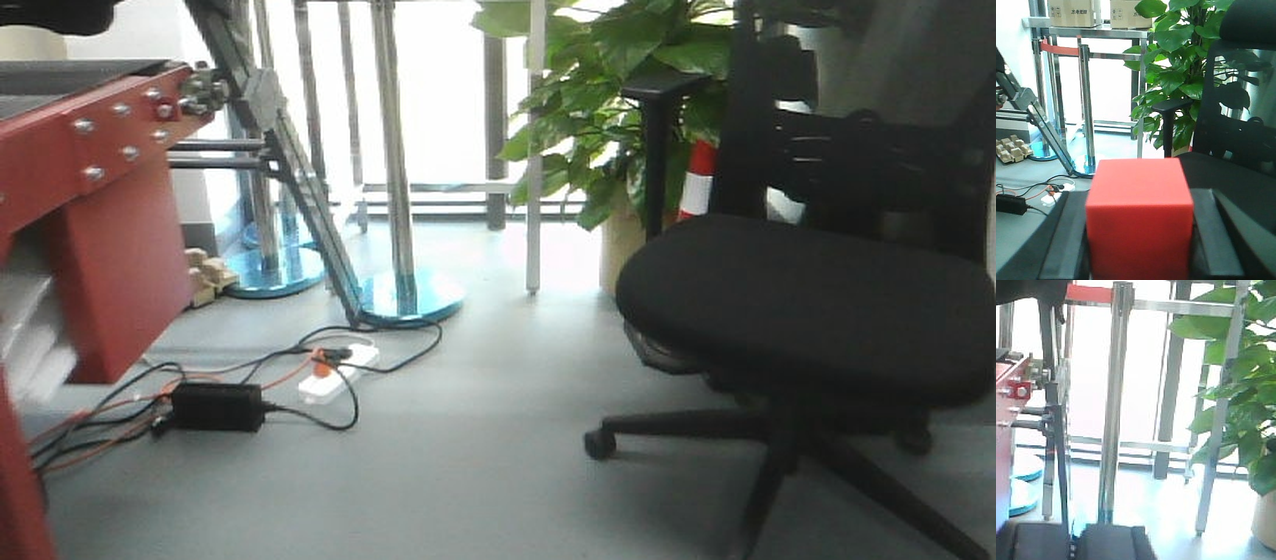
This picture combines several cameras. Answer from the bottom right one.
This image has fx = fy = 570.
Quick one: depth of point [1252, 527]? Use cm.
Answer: Depth: 208.7 centimeters.
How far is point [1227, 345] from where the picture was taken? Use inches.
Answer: The camera is 72.1 inches from point [1227, 345].
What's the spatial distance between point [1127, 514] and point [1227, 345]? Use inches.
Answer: Somewhere around 29.6 inches.
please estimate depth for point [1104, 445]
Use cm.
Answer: It's about 184.4 centimeters away.
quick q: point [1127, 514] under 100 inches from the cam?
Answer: yep
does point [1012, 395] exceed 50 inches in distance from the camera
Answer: nope
